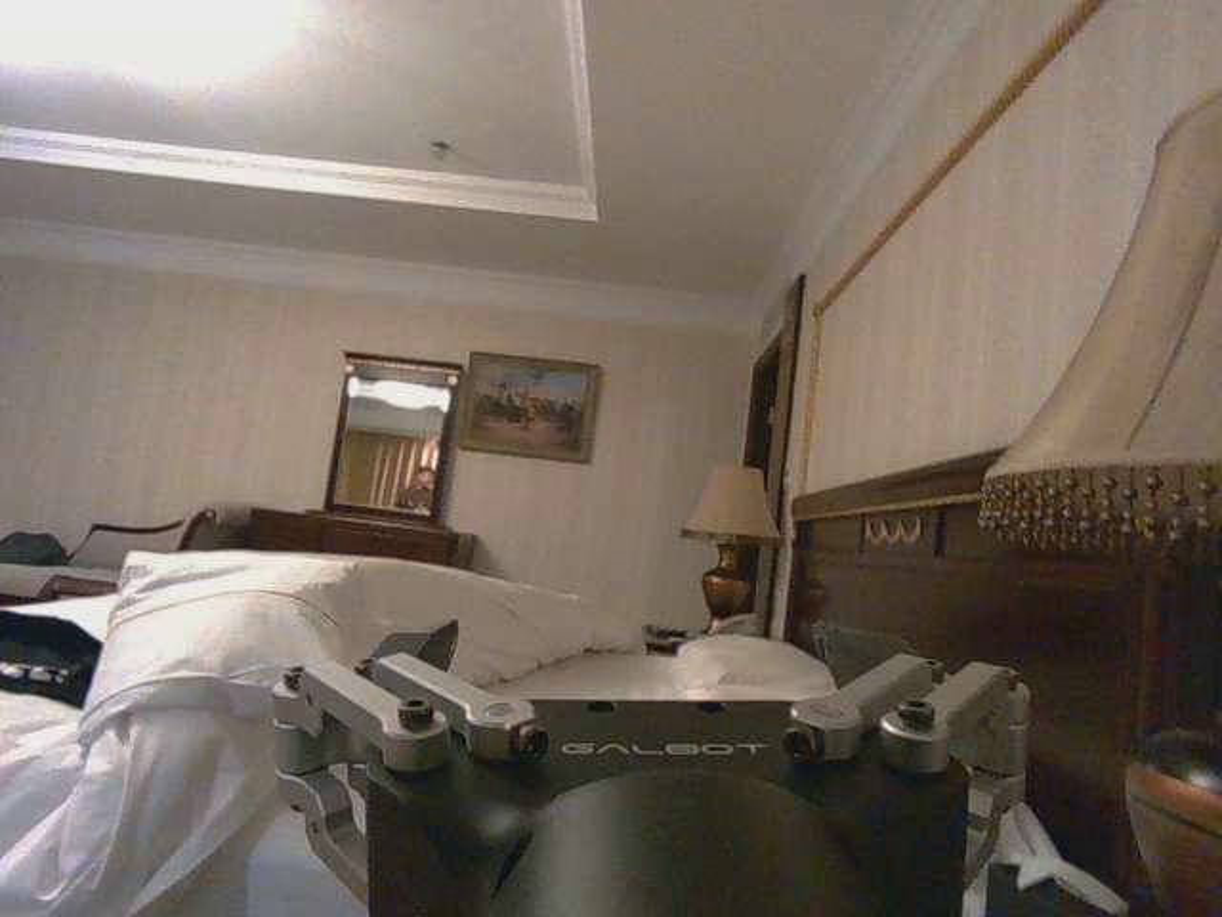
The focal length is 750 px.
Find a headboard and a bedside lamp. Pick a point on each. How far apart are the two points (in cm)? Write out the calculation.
Headboard: pixel (1110, 640), depth ≈ 91.5 cm
Bedside lamp: pixel (732, 516), depth ≈ 298.8 cm
Offset across the image ≈ 11.0 cm
Depth offset = 298.8 - 91.5 = 207.3 cm
Distance = √(offset across the image² + depth offset²) = √(11.0² + 207.3²) = 207.6 cm
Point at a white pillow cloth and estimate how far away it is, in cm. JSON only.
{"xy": [728, 663], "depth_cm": 188.7}
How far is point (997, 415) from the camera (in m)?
1.375
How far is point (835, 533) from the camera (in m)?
2.195
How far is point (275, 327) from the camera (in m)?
4.509
